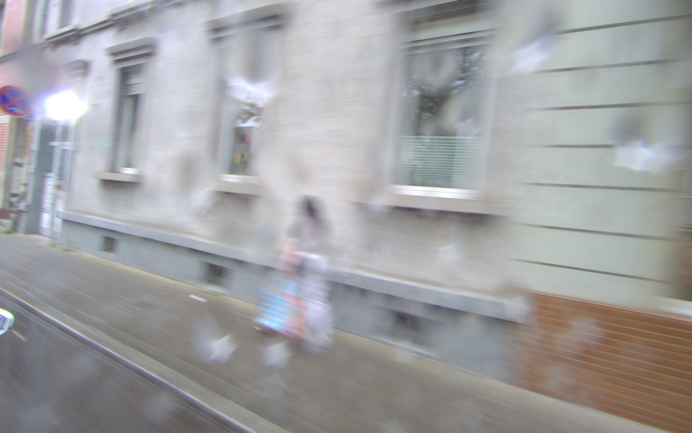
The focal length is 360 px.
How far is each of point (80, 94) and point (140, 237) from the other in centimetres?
411

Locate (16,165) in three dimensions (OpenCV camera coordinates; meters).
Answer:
(-9.58, -1.69, 10.30)

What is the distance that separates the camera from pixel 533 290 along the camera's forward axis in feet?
10.9

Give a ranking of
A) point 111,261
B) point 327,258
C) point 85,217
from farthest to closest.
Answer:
point 85,217 → point 111,261 → point 327,258

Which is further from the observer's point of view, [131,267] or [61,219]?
[61,219]

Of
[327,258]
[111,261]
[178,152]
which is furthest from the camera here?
[111,261]

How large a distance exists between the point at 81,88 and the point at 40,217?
11.8ft

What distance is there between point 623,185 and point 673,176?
32 centimetres

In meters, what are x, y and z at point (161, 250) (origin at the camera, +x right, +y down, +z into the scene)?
(-3.20, 0.41, 6.11)

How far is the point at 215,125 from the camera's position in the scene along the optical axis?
224 inches

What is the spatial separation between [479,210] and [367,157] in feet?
4.83

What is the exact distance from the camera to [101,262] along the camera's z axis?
6.76m

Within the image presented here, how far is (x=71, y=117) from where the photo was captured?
28.0 feet

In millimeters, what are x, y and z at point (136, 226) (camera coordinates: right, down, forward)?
(-3863, 10, 6504)

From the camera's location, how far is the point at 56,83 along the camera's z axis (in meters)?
8.62

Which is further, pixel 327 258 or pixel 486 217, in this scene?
pixel 327 258

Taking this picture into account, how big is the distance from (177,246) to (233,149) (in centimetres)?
180

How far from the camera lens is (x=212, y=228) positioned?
556 cm

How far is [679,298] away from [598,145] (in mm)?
1350

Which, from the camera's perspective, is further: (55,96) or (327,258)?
(55,96)

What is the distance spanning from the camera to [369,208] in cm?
422

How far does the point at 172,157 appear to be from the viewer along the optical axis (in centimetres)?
618

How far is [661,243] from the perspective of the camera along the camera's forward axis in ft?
9.48
